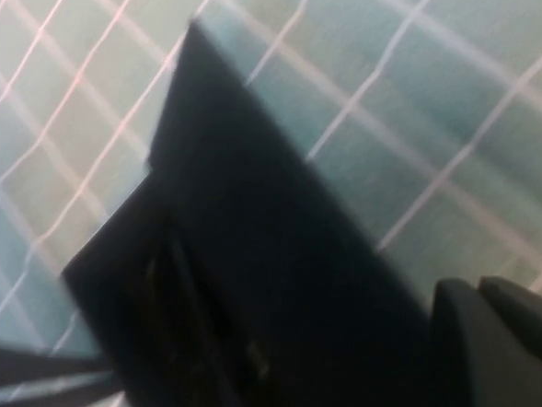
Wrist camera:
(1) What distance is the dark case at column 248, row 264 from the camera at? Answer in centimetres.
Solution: 21.3 cm
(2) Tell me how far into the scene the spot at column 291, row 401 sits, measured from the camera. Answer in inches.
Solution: 7.9 in
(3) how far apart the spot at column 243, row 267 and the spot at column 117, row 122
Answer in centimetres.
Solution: 15.5 cm
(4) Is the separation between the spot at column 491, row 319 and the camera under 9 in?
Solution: yes
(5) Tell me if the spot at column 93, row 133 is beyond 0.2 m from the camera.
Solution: yes
